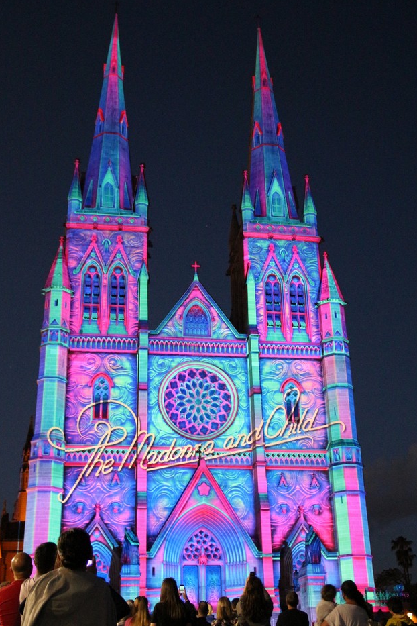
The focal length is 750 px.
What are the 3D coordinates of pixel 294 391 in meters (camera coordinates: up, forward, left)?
(-3.51, 33.64, -3.86)

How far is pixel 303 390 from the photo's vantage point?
1326 inches

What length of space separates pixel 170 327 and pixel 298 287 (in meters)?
6.56

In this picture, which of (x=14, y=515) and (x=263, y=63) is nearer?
(x=263, y=63)

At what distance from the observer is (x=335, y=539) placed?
30.9m

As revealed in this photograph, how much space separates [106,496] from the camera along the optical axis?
30373 millimetres

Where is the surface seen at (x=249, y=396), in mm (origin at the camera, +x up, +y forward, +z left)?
(-3716, 33319, -1828)

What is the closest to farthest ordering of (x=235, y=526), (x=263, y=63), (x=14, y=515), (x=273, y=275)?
1. (x=235, y=526)
2. (x=273, y=275)
3. (x=263, y=63)
4. (x=14, y=515)

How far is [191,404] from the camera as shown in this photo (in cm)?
3290

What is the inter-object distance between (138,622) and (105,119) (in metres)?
35.7

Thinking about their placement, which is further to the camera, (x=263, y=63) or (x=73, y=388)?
(x=263, y=63)

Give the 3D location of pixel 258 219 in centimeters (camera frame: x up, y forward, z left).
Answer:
(457, 3690, -245)

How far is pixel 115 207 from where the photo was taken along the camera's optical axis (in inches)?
1433

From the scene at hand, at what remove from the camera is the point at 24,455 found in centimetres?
5875

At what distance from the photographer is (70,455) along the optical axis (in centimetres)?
3088

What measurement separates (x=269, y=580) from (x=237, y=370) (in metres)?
9.11

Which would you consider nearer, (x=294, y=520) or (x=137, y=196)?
(x=294, y=520)

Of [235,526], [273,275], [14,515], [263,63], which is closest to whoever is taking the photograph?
[235,526]

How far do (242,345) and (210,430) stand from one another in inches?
166

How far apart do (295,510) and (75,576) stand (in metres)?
28.3

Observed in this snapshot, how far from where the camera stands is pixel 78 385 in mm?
32245

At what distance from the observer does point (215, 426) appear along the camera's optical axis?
3275 centimetres

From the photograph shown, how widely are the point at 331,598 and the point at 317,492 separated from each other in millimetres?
23848
